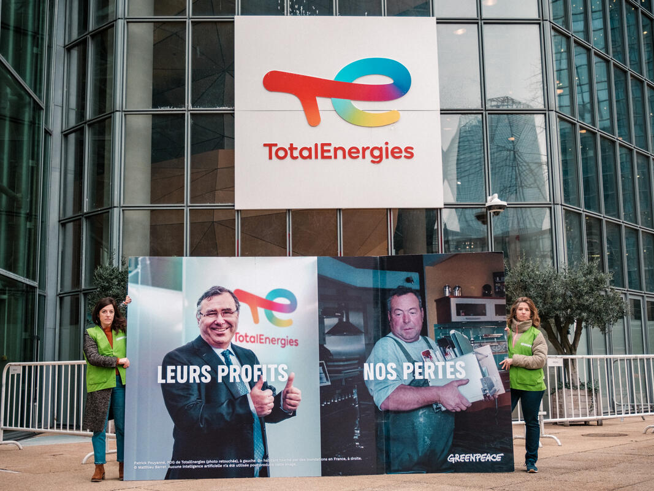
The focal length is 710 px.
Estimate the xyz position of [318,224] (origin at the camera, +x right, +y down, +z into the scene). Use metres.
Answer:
(-0.17, -0.43, 14.43)

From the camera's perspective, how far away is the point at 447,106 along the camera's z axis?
15025 millimetres

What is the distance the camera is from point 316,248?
568 inches

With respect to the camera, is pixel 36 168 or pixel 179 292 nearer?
pixel 179 292

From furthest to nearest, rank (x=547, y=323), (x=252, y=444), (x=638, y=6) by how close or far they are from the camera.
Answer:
(x=638, y=6) → (x=547, y=323) → (x=252, y=444)

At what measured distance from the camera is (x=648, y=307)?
58.1ft

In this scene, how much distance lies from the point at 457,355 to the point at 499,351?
0.43 m

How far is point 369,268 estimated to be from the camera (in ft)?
23.6

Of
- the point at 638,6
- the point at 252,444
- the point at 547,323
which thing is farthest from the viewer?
the point at 638,6

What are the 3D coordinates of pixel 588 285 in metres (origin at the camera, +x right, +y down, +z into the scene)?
(4.88, 0.75, 13.26)

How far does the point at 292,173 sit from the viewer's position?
47.0 feet

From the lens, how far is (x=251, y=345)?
7.00 metres

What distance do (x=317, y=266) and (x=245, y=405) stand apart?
5.05 feet

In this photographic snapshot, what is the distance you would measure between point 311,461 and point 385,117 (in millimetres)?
9205

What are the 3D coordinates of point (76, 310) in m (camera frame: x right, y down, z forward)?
(-5.18, 1.34, 14.80)

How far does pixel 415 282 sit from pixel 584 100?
36.9ft

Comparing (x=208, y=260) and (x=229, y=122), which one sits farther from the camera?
(x=229, y=122)

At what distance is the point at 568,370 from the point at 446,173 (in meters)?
4.64

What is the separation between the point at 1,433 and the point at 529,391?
24.6ft

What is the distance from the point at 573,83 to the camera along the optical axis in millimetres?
16107

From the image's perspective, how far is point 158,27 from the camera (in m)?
15.2

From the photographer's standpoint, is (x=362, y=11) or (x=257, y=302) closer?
(x=257, y=302)

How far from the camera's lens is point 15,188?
43.1 feet
